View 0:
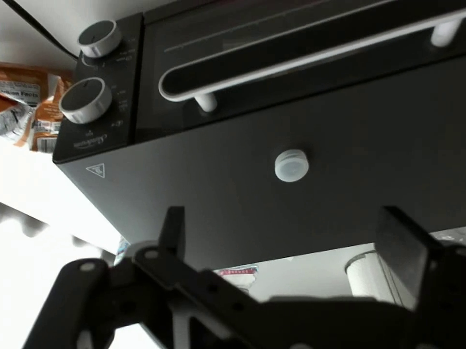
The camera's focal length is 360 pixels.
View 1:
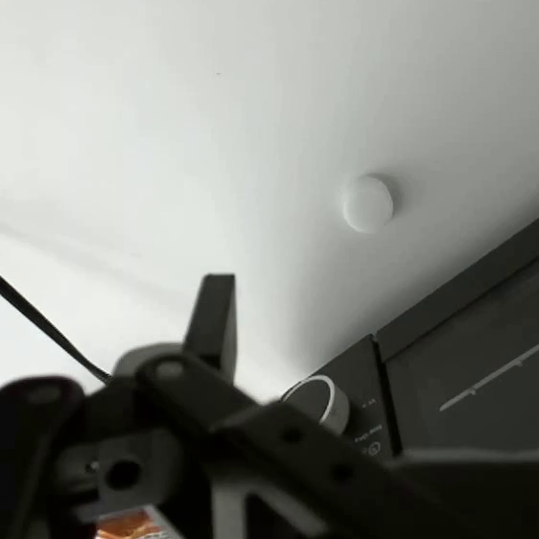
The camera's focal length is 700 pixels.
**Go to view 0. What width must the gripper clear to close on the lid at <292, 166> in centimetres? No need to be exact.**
Around 3cm

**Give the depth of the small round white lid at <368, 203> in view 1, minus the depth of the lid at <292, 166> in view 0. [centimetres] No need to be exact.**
9cm

